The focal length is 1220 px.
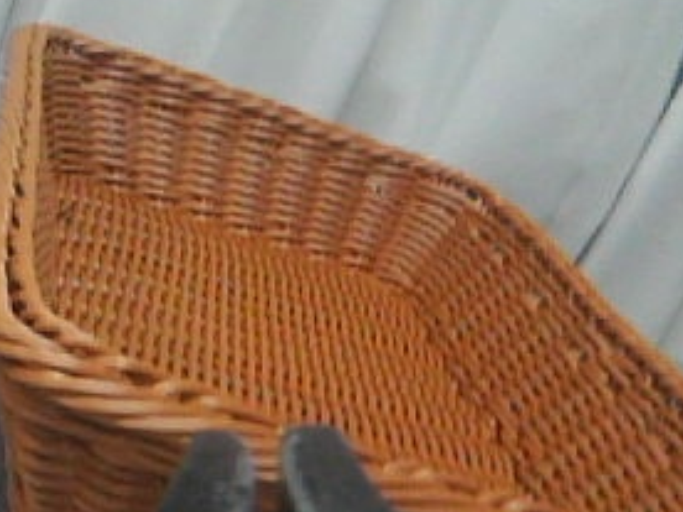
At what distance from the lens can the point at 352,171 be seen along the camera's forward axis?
562 mm

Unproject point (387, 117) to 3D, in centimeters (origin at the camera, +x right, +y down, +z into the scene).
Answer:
(2.5, -7.8, 68.4)

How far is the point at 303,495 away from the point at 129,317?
31.7 centimetres

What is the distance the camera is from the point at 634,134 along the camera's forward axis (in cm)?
68.5

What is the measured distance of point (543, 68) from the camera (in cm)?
65.3

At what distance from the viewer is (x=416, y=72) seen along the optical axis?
0.678 m

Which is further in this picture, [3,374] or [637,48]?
[637,48]

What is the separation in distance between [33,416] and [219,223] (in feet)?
0.994

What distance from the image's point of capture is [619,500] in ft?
1.293

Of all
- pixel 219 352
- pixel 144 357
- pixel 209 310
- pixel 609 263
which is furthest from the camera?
pixel 609 263

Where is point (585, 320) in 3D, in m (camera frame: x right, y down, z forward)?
(0.091, 0.024, 0.466)

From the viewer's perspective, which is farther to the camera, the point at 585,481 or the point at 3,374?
the point at 585,481

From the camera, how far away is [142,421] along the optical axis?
228 millimetres

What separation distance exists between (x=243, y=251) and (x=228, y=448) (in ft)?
1.340

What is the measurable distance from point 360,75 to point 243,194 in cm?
15.3

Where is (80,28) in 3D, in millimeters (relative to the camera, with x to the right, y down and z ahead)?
(-134, -117, 619)

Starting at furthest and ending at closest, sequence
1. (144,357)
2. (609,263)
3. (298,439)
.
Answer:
(609,263) > (144,357) > (298,439)

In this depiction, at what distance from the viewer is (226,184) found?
543 millimetres

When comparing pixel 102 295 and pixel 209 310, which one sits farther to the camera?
pixel 209 310

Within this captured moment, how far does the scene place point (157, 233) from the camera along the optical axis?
1.622 ft

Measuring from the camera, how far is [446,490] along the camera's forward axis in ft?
0.821

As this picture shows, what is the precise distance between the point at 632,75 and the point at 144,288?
34.0cm

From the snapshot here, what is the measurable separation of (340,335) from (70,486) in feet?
0.768
